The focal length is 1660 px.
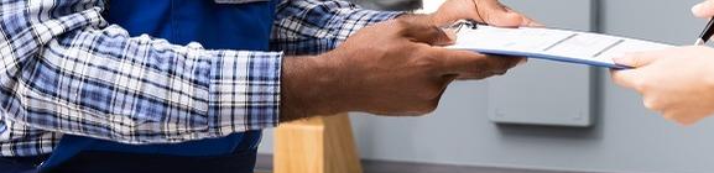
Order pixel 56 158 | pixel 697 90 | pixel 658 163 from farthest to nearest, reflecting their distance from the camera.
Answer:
1. pixel 658 163
2. pixel 56 158
3. pixel 697 90

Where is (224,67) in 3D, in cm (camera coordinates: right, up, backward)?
(-11, 2, -135)

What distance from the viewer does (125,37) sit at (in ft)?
4.44

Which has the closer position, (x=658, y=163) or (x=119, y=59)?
(x=119, y=59)

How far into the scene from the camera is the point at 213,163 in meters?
1.51

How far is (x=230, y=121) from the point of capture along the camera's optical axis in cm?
135

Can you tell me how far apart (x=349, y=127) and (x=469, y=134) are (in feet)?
0.62

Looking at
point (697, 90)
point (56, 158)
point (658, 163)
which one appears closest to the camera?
point (697, 90)

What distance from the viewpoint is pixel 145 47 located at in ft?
4.44

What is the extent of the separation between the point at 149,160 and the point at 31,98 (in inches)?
6.2

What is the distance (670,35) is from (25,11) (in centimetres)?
127

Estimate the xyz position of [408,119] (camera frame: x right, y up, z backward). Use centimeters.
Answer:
(8, -5, -257)

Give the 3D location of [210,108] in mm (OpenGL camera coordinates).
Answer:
(-116, -17, -1348)

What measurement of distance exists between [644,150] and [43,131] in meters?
1.22

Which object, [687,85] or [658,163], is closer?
[687,85]

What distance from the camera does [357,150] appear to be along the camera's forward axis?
2.58m

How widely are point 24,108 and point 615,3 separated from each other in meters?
1.25

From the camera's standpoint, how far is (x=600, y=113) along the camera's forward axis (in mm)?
2474

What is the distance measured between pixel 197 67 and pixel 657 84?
0.37 meters

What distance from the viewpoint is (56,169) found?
147cm

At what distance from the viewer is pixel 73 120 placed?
53.6 inches

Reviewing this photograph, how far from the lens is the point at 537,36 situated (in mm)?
1401
